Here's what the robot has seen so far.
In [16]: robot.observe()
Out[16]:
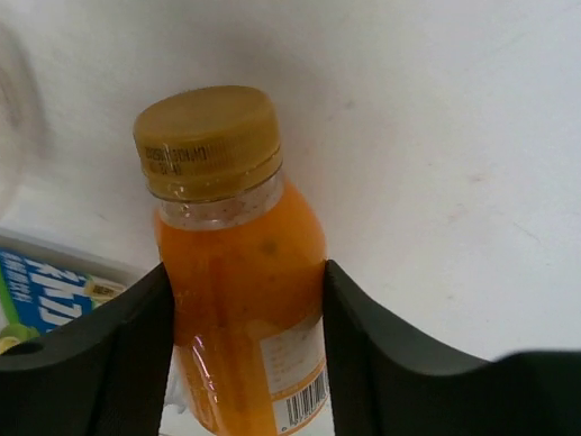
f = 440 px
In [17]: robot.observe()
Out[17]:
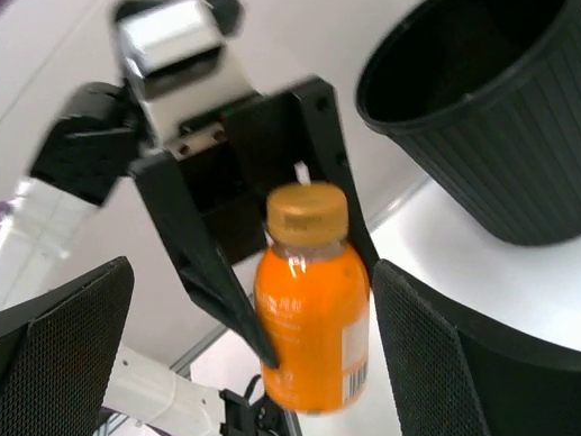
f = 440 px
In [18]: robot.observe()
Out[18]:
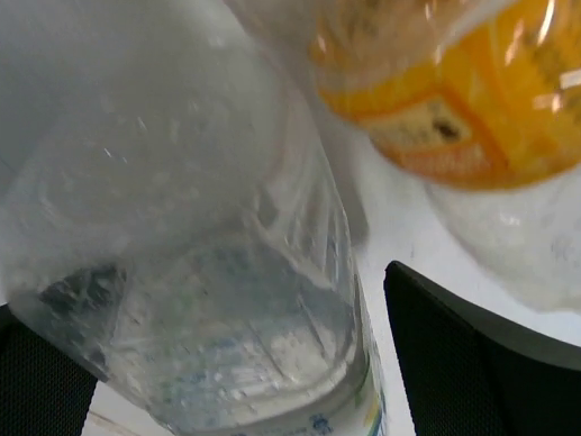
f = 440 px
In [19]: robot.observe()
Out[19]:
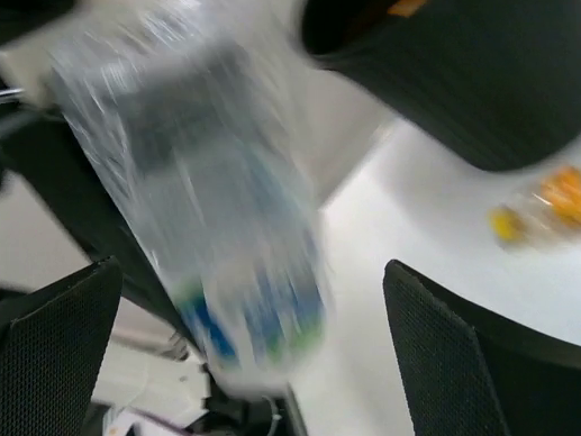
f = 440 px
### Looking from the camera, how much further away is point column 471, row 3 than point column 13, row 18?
6.6 inches.

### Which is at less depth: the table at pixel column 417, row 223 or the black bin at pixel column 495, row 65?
The black bin.

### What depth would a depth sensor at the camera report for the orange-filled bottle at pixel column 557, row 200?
17.5 inches.

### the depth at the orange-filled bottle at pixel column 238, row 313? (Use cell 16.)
4.8 inches.

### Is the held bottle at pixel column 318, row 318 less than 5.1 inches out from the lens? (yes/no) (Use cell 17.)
No.

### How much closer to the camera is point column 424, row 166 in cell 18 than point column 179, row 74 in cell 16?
3.0 inches.

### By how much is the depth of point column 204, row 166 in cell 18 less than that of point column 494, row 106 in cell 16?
1.6 inches.

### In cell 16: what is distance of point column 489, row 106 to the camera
6.5 inches.

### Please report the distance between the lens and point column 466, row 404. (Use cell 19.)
3.5 inches.

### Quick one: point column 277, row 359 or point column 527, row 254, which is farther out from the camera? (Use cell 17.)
Point column 527, row 254.

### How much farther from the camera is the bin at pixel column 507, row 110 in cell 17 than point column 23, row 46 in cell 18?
11.5 inches.

